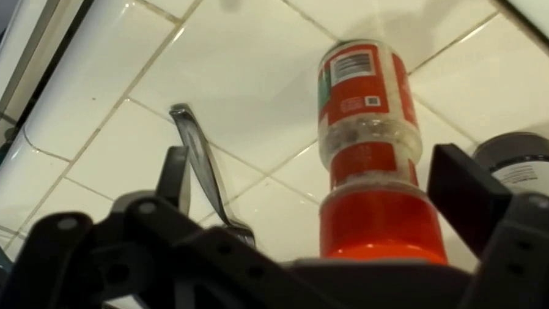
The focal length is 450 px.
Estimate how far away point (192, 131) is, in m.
0.29
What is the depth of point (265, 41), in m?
0.24
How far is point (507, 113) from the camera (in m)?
0.26
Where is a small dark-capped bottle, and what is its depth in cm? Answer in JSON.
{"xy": [532, 166], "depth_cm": 23.5}
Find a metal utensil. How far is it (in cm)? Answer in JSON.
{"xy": [201, 156], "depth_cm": 30.9}
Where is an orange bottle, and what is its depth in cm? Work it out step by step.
Position in the image: (367, 89)
Edge pixels: (319, 153), (422, 152)
Size in pixels = √((422 − 319)² + (153 − 152)²) = 103 px
Actual size ≈ 4.2 cm
Distance from the camera = focal length × actual size ÷ size in pixels = 450 × 4.2 ÷ 103 = 18.3 cm
